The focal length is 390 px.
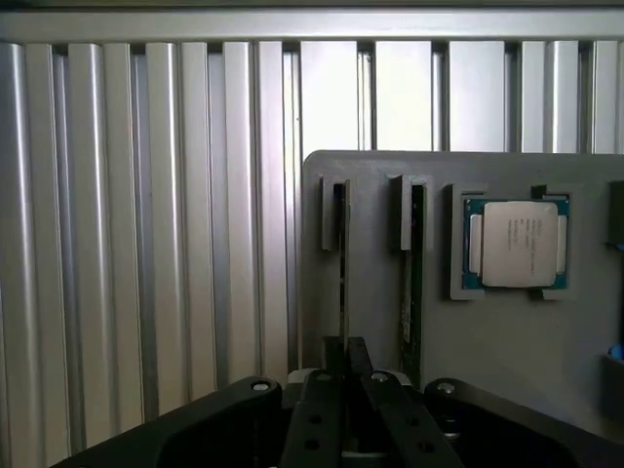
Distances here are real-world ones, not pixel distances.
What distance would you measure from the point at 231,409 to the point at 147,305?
13.6 centimetres

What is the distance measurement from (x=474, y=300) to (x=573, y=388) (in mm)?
74

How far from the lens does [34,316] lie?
0.668 ft

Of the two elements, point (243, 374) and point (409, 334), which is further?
point (243, 374)

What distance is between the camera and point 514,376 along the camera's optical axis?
0.203 m

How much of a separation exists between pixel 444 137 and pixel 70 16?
0.681 ft

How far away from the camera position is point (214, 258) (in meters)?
0.207

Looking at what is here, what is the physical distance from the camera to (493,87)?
0.206 meters

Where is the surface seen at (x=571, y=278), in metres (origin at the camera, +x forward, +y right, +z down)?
(0.191, 0.131, 0.020)

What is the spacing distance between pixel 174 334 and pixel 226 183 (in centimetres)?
8.6

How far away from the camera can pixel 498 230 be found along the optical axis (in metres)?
0.186

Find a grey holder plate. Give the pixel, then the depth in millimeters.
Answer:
(468, 341), 202 millimeters

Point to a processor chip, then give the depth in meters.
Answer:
[514,244], 0.187 meters

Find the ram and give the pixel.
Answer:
[345,256]

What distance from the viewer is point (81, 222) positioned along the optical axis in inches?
7.97

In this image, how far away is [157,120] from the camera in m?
0.202

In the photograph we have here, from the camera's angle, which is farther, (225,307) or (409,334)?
(225,307)

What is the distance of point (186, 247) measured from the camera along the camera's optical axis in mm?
206

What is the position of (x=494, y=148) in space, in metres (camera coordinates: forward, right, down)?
(0.206, 0.099, -0.049)
